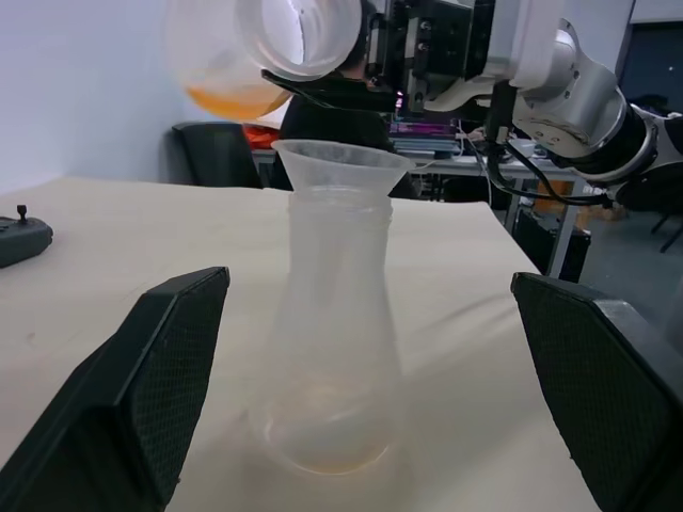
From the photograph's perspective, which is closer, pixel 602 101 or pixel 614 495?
pixel 614 495

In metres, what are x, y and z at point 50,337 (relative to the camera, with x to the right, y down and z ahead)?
(-0.219, 0.060, 0.313)

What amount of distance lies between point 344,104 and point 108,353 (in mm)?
201

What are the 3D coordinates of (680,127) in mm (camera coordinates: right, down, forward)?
(246, -95, 299)

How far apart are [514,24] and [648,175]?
0.203 metres

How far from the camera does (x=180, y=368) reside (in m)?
0.071

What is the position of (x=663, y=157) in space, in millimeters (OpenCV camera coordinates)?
(239, -75, 306)

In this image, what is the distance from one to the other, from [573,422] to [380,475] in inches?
6.04

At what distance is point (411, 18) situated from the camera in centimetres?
19.4

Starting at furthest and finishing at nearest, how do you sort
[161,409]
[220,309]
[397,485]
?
[397,485] → [220,309] → [161,409]

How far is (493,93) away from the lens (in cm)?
22.7

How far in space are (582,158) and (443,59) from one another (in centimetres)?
17.1

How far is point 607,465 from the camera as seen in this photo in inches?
2.62

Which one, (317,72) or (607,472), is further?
(317,72)

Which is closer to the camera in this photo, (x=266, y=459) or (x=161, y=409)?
(x=161, y=409)

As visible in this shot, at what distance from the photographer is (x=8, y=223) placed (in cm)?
46.2

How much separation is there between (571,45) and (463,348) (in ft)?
0.692

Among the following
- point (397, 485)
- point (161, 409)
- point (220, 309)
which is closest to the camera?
point (161, 409)

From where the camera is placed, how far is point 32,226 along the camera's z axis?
18.46 inches

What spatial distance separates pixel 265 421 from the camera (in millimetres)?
234

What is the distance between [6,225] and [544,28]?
0.536 meters

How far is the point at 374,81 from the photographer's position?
0.214 m

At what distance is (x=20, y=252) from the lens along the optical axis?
1.475ft
